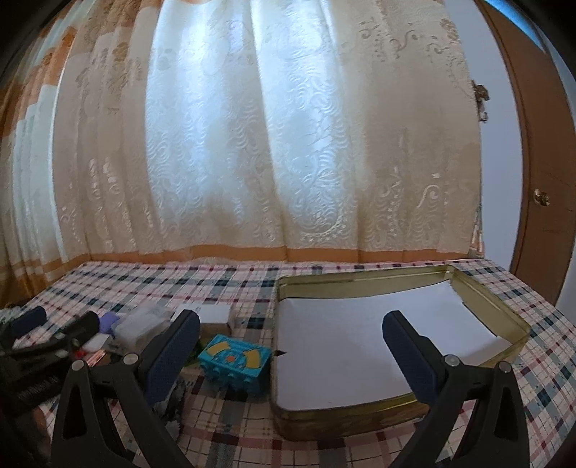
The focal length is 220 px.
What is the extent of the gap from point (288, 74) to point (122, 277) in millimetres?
545

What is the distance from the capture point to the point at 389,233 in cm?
42.3

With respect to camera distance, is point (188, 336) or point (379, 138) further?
point (379, 138)

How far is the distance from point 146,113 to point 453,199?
2.219ft

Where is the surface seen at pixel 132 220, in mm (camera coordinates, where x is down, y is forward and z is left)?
(-65, 426, 375)

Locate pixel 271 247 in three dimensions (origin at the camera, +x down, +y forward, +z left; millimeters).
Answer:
(-2, 445, 39)

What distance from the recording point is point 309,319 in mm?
264

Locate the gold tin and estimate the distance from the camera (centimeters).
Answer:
[360,279], 30.2 centimeters

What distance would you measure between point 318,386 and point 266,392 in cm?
4.8

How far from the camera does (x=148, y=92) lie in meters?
0.303

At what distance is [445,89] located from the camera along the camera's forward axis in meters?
0.278

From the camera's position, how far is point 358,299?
0.998 feet

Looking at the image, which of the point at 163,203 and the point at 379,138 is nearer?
the point at 379,138

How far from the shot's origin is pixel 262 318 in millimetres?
289

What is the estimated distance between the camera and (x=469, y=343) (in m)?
0.188

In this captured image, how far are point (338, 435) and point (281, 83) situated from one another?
1.618ft

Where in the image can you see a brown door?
(540, 180)

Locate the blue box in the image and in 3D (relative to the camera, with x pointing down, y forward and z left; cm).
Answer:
(236, 360), at (10.2, 17.8, 4.9)

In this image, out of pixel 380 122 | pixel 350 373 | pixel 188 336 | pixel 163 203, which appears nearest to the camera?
pixel 188 336

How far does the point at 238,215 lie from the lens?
1.388 feet
